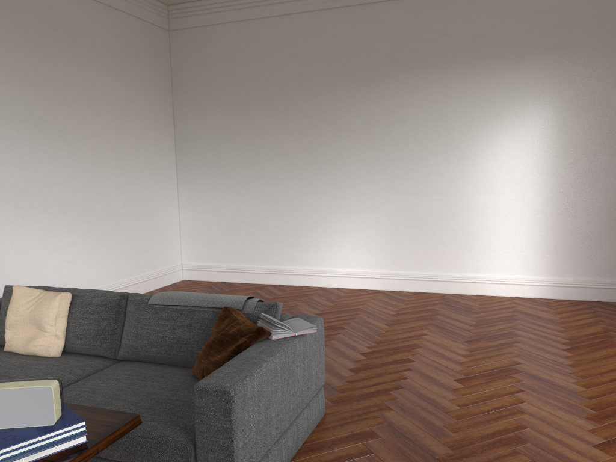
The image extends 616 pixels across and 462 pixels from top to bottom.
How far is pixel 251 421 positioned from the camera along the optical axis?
2.44 meters

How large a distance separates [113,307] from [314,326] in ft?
4.55

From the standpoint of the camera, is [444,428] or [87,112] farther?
[87,112]

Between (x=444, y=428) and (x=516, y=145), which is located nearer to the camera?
(x=444, y=428)

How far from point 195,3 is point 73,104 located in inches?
99.3

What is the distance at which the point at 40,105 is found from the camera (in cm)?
560

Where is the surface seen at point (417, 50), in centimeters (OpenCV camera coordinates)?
(134, -236, 656)

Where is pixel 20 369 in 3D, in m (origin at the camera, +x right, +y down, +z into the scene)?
(-1.78, 0.78, 3.30)

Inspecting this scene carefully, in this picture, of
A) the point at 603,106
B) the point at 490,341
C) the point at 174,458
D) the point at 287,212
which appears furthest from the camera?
the point at 287,212

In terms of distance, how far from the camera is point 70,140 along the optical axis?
600cm

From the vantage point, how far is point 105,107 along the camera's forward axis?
6.52 metres

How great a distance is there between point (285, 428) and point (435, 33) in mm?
5322

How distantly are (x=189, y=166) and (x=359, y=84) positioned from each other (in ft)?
9.10

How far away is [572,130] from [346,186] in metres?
2.76

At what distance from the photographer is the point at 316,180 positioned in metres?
7.22

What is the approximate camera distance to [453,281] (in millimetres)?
6724

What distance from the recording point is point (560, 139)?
614 cm

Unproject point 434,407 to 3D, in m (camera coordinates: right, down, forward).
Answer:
(0.83, 1.08, 3.51)

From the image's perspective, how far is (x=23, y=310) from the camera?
11.9 feet

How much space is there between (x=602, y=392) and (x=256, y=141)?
5267 millimetres

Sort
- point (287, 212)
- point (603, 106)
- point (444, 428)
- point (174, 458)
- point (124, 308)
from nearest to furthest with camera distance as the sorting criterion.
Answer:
point (174, 458), point (444, 428), point (124, 308), point (603, 106), point (287, 212)

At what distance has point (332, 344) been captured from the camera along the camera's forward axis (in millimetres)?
4864

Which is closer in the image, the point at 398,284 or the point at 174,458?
the point at 174,458
